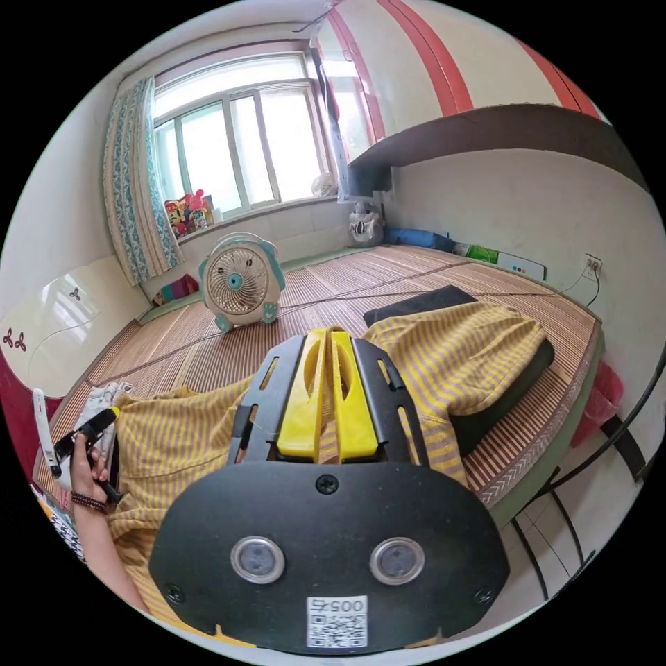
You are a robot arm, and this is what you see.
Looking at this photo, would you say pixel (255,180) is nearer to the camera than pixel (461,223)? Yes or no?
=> No
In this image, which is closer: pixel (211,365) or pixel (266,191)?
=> Pixel (211,365)
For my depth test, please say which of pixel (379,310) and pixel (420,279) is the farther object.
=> Pixel (420,279)
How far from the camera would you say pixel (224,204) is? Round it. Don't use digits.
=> One hundred fifty centimetres
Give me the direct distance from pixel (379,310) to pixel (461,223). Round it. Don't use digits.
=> One hundred twenty-seven centimetres
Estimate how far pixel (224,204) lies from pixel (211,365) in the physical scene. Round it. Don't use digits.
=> One hundred eighty-five centimetres
